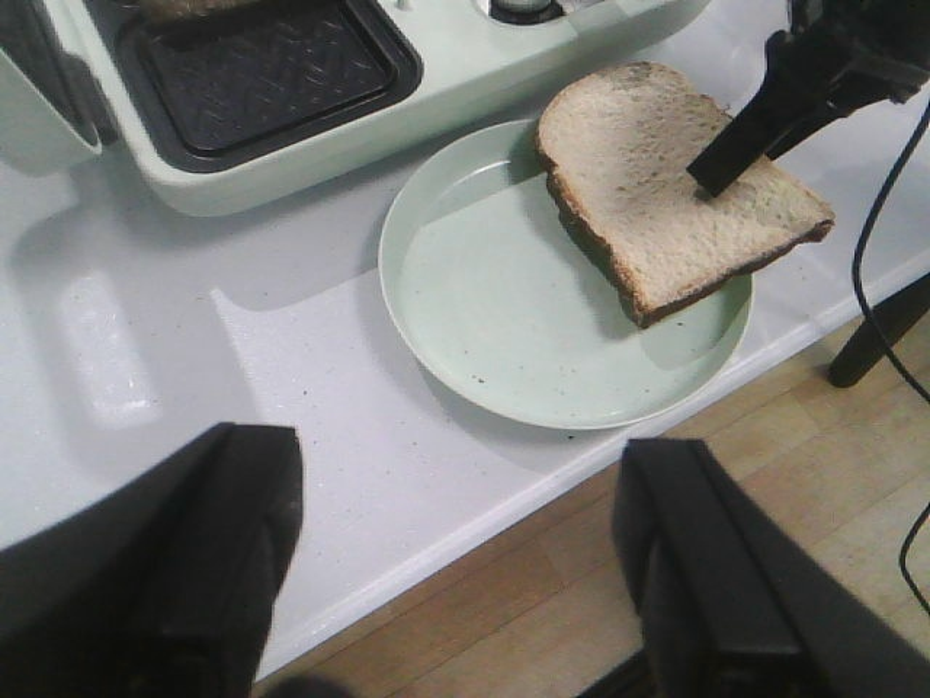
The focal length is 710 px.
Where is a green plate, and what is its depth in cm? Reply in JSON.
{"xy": [496, 298], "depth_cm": 36.3}
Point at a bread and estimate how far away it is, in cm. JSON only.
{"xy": [621, 134], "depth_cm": 37.8}
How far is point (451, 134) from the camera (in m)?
0.414
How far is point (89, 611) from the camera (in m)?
0.069
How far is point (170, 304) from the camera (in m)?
0.362
